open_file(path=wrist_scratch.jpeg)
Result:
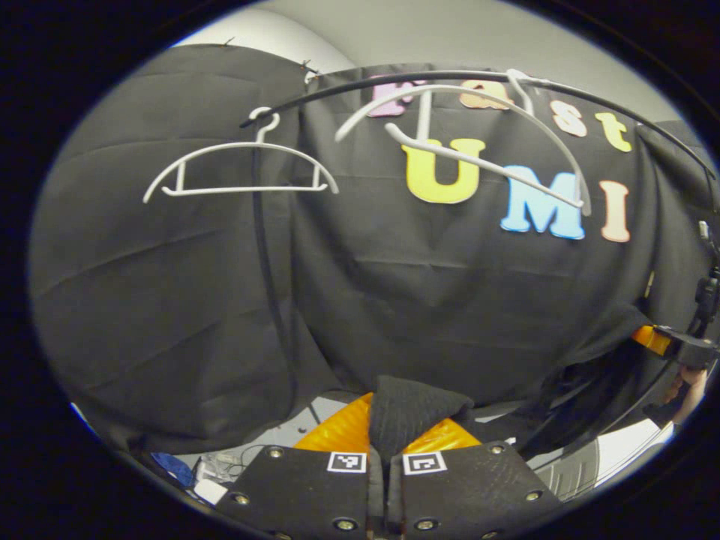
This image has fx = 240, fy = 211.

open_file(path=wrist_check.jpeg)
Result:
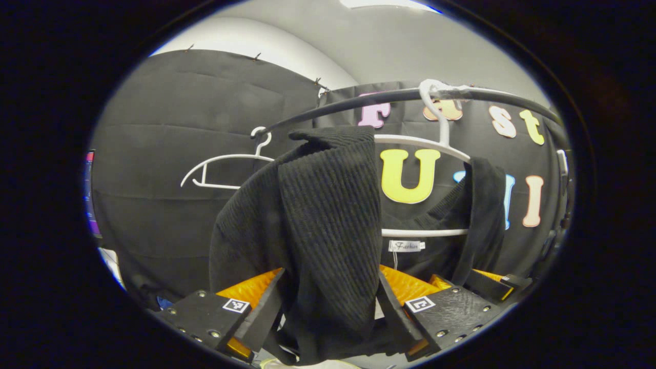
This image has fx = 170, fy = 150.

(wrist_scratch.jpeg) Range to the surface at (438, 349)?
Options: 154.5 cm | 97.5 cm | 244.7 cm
97.5 cm

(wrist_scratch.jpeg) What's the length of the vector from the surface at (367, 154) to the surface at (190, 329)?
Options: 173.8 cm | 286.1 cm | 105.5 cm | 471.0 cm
105.5 cm

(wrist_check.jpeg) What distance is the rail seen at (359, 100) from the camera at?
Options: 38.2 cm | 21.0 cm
21.0 cm

